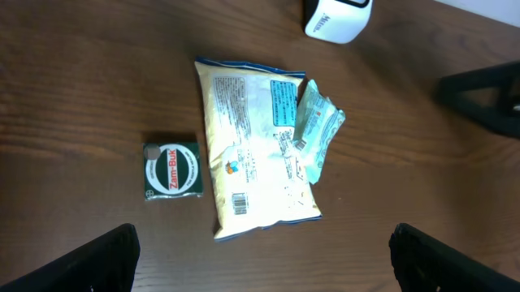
If a spotlight crossed the photo starting at the right edge, would it light the small green square Zam-Buk tin at pixel (172, 159) after or before lighting the centre?

after

Taking max over x of the image's centre point and the small green square Zam-Buk tin at pixel (172, 159), which would be picked, the object or the centre?

the centre

